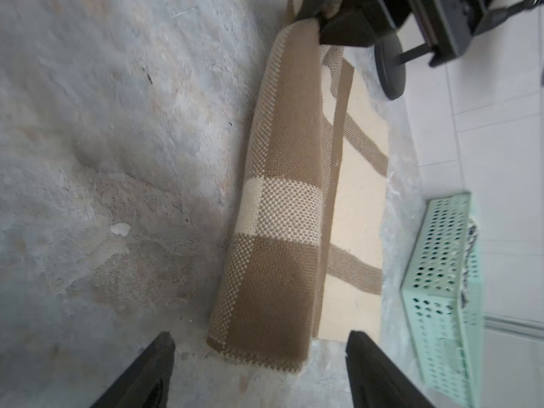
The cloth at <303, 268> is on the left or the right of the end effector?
Pretty sure it's right.
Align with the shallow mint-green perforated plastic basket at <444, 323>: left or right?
Pretty sure it's right.
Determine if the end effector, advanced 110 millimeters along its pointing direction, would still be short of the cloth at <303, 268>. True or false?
false
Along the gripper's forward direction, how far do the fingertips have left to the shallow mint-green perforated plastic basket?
204 millimeters along the approach axis.
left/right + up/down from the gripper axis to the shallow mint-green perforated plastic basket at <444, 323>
The gripper should go 286 millimeters right and 253 millimeters down.
